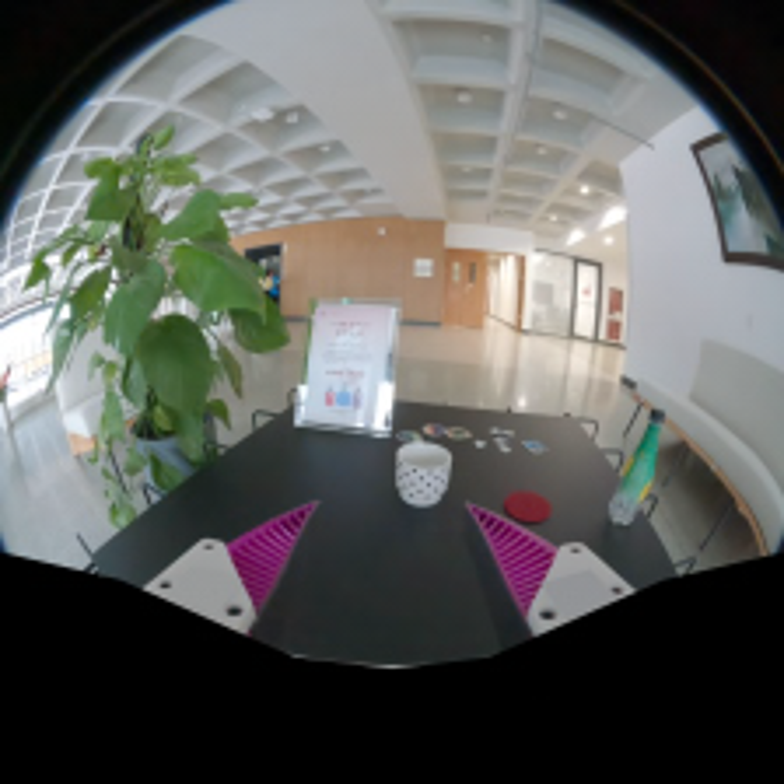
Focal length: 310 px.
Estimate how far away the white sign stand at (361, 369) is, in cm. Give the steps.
Physical size ≈ 21.4 cm
Edges: (308, 366), (392, 371)
Size in the image = √((392 − 308)² + (371 − 366)²) = 84 px
Depth = focal length × physical size / size in the image = 310 × 21.4 / 84 = 79.0 cm
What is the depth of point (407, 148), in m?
3.084
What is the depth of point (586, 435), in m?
0.739
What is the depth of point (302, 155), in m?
3.564
